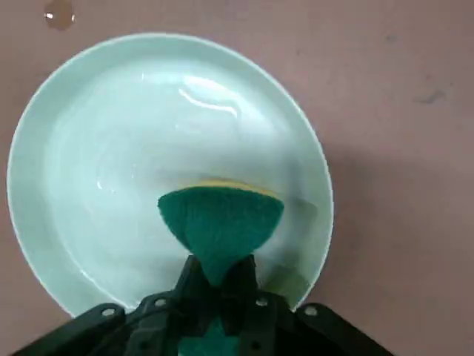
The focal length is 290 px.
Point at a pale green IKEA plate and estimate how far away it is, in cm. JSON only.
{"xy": [112, 148], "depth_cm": 17.0}
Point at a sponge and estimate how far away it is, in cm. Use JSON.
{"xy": [221, 221], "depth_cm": 12.8}
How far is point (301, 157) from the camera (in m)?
0.150
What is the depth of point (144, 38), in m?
0.140
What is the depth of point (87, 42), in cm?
16.2
